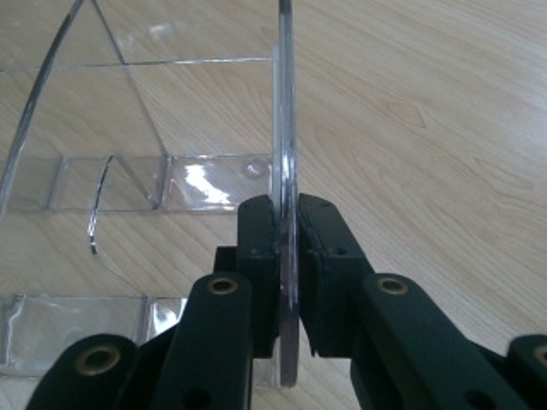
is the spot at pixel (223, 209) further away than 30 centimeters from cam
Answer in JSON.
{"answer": false}

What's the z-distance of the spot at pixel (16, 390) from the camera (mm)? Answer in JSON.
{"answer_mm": 193}

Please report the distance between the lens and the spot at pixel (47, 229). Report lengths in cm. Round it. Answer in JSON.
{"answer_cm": 23}

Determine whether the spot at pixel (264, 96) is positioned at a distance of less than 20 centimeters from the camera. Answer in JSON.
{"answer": false}

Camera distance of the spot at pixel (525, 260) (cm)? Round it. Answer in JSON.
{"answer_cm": 22}

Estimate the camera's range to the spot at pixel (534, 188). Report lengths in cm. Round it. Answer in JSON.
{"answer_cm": 24}

